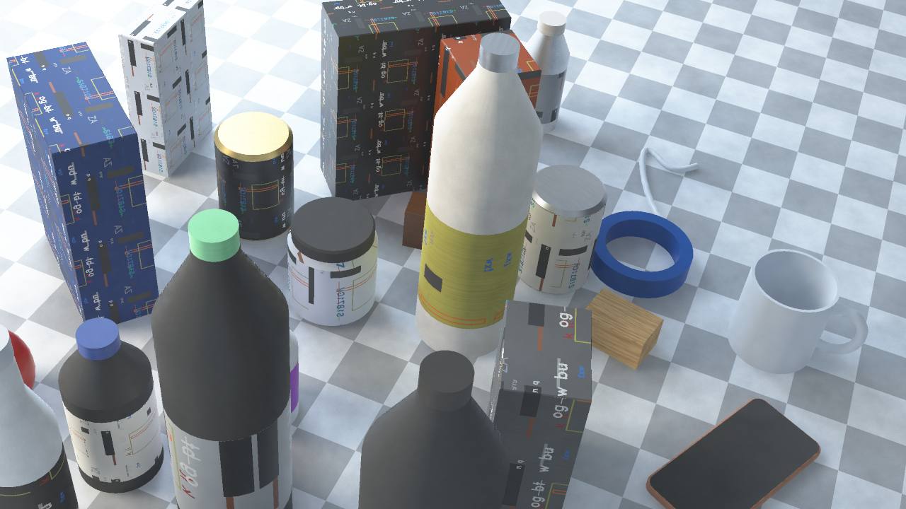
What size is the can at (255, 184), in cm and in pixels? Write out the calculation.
Real size ≈ 12.6 cm
Endpoints: (252, 111), (259, 241)
Size in the image = √((259 − 252)² + (241 − 111)²) = 130 px
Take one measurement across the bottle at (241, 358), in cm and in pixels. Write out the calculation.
Real size ≈ 8.5 cm
Endpoints: (156, 360), (289, 358)
Size in the image = √((289 − 156)² + (360 − 358)²) = 133 px
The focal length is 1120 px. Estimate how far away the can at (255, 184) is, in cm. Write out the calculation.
Depth = focal length × real size ÷ size in the image = 1120 × 12.6 ÷ 130 = 108.6 cm
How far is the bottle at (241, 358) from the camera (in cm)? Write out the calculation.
Depth = focal length × real size ÷ size in the image = 1120 × 8.5 ÷ 133 = 71.6 cm
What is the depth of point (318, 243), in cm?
98.0
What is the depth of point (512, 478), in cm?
86.8
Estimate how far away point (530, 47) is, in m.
1.218
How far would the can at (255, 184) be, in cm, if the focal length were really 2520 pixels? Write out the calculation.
Depth = focal length × real size ÷ size in the image = 2520 × 12.6 ÷ 130 = 244.2 cm
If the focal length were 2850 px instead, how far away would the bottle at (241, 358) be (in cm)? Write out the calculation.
Depth = focal length × real size ÷ size in the image = 2850 × 8.5 ÷ 133 = 182.1 cm
